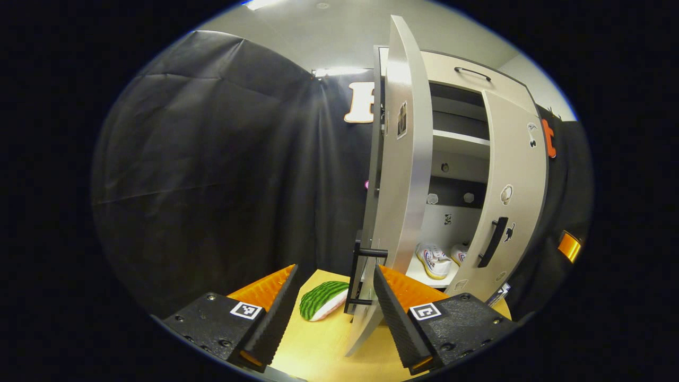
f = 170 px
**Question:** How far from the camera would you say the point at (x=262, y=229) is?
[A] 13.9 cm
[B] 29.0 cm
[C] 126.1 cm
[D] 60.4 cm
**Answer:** D

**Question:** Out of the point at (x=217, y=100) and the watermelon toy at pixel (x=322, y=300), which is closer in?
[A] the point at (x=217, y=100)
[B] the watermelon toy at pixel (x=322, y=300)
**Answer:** A

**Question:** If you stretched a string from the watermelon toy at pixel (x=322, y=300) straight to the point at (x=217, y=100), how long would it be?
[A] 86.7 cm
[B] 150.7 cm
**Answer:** A

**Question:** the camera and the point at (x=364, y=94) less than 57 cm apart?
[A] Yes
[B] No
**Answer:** B

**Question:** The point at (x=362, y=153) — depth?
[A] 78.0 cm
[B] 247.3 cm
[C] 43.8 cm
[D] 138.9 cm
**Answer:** A

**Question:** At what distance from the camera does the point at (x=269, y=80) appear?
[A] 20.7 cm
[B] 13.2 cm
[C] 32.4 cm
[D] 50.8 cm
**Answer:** D

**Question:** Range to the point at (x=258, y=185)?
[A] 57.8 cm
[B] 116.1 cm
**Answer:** A

